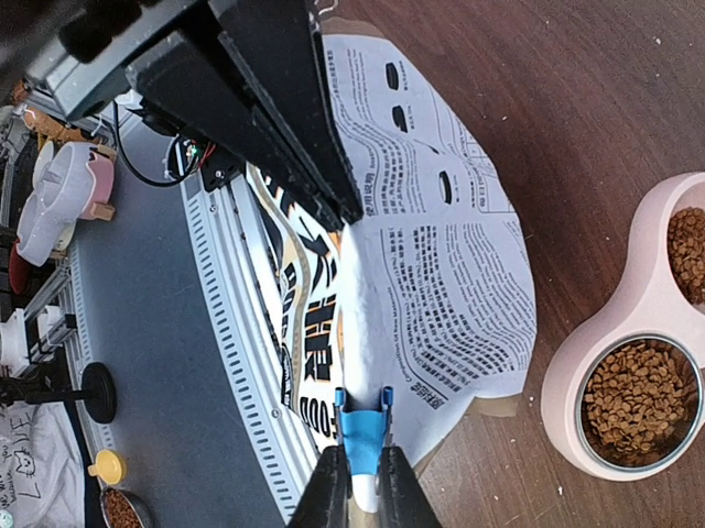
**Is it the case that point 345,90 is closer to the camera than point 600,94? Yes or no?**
Yes.

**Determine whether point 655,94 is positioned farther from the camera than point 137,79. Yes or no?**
Yes.

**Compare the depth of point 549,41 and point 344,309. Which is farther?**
Point 549,41.

